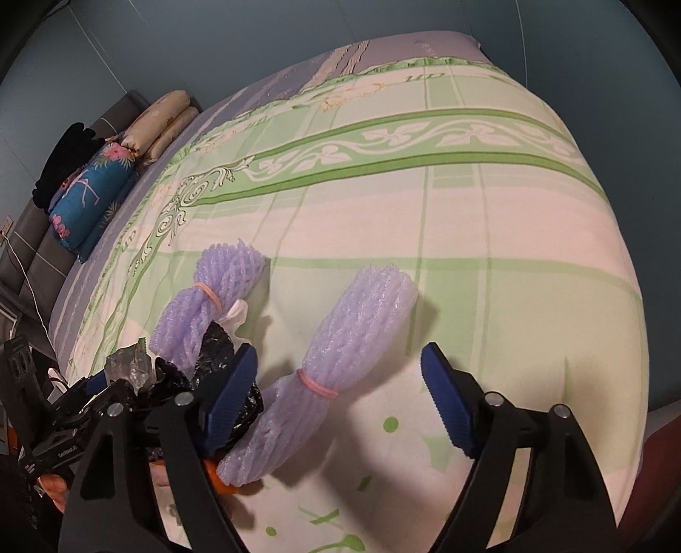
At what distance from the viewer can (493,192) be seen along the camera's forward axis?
0.517 feet

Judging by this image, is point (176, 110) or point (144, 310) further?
point (176, 110)

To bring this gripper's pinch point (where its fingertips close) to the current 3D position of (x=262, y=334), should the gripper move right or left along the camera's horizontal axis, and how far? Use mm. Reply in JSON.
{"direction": "left", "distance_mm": 61}

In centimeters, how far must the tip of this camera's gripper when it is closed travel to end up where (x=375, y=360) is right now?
1.8

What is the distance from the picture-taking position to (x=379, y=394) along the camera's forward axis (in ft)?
0.442

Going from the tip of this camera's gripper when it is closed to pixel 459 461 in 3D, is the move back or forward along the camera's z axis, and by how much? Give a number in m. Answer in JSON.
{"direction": "back", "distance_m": 0.034}

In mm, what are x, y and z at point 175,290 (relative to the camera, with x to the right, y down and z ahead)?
(-204, 15, 280)

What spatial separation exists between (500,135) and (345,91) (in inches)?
11.54

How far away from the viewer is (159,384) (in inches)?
5.28

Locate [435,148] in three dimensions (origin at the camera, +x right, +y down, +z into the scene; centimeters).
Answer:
(8.6, -11.6, 20.3)

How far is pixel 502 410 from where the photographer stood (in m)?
0.063

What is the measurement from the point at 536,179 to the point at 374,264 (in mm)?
145

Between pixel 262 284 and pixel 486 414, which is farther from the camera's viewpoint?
pixel 262 284

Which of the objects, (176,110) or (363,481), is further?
(176,110)

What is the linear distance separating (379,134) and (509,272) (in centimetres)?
20.3

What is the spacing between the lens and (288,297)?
202 millimetres

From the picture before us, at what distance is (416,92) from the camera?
272 mm

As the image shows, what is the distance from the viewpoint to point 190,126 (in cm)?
125.7

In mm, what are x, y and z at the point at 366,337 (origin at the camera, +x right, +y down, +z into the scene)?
(13, 29, 125)

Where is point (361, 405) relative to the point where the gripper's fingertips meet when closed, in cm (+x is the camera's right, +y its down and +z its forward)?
(1.1, 3.5, 0.7)

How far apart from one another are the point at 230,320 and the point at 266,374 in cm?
4.8

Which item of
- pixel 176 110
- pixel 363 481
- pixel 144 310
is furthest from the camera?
pixel 176 110

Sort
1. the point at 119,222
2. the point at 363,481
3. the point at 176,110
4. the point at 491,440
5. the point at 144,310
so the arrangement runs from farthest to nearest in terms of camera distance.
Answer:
the point at 176,110, the point at 119,222, the point at 144,310, the point at 363,481, the point at 491,440

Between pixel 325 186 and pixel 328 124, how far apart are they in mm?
133

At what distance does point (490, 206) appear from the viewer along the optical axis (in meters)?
0.155

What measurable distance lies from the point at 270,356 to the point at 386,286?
10.5 cm

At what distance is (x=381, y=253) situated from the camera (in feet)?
0.589
